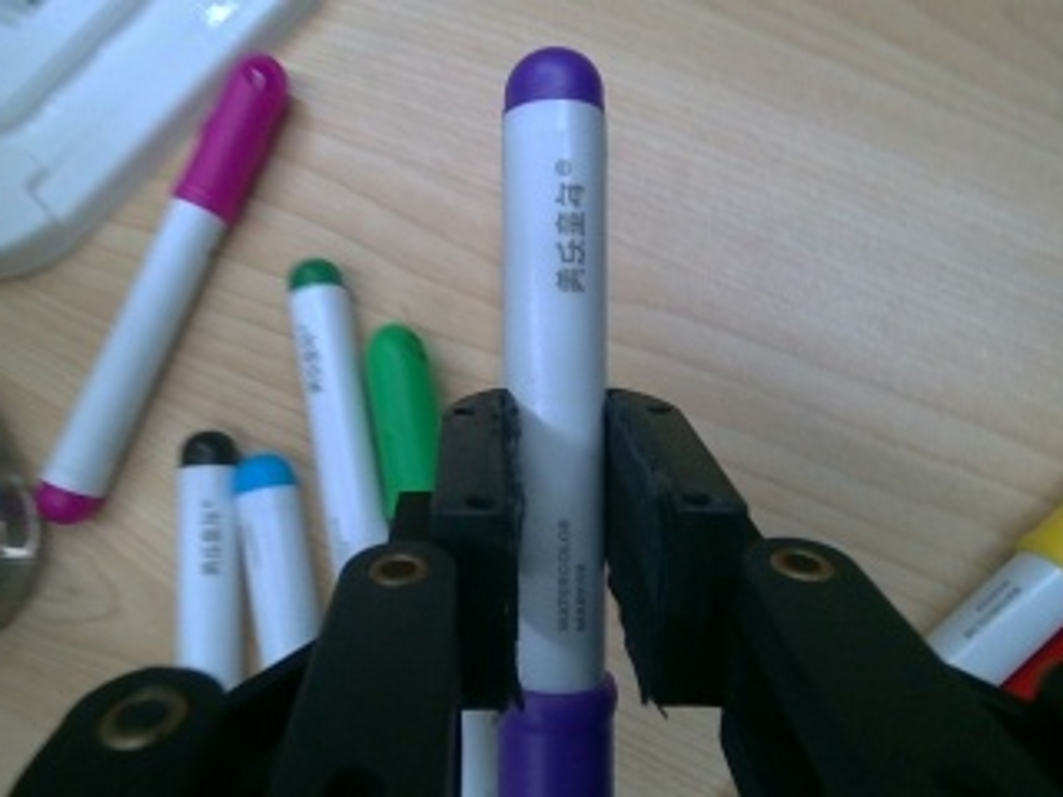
**Please tell me how long the white marker near column 207, row 197 is. A rough figure will do.**
Looks like 5 inches.

